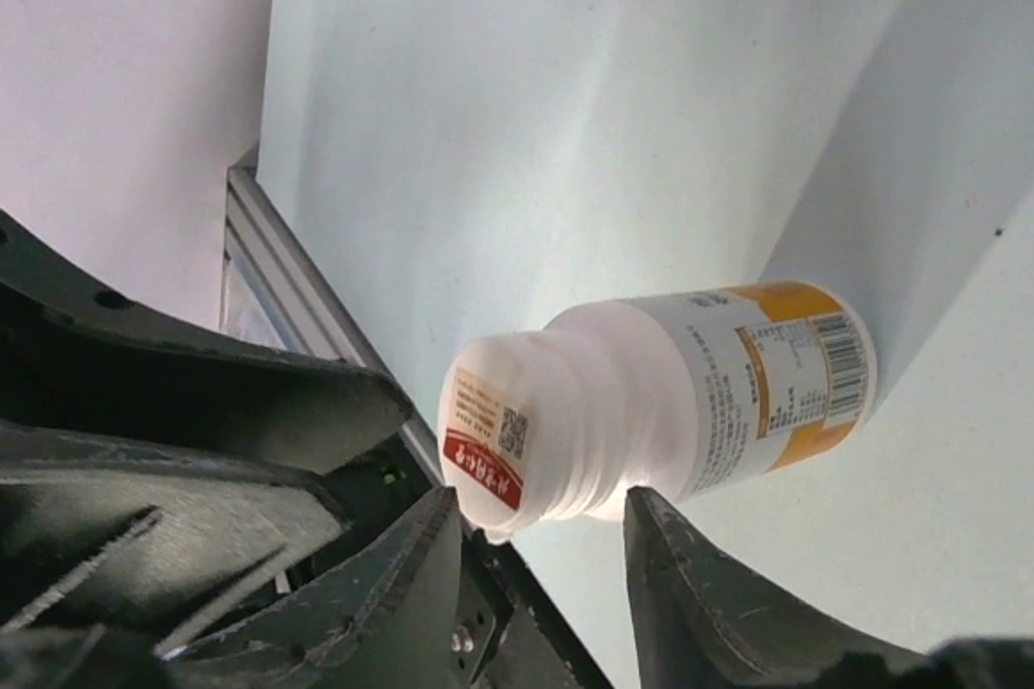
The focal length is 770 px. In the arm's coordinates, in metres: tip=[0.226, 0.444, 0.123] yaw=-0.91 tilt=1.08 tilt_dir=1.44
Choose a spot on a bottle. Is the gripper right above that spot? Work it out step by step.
Bottle: pixel (673, 392)
Going straight down, the gripper lands at: (542, 500)
Gap right in the picture: about 0.008 m
Gap up in the picture: about 0.020 m
Picture right, in the arm's axes = (cos(yaw), sin(yaw)) = (cos(-0.91), sin(-0.91)) = (0.614, -0.790)
Picture up, in the arm's axes = (-sin(yaw), cos(yaw)) = (0.790, 0.614)
Move = gap right * picture right + gap up * picture up = 0.008 * (0.614, -0.790) + 0.020 * (0.790, 0.614) = (0.021, 0.006) m
New position = tip + move = (0.226, 0.444) + (0.021, 0.006) = (0.247, 0.450) m
Distance to move = sqrt(0.021^2 + 0.006^2) = 0.022 m
Lined up (within 0.02 m)? 0.022 >= 0.02, so no
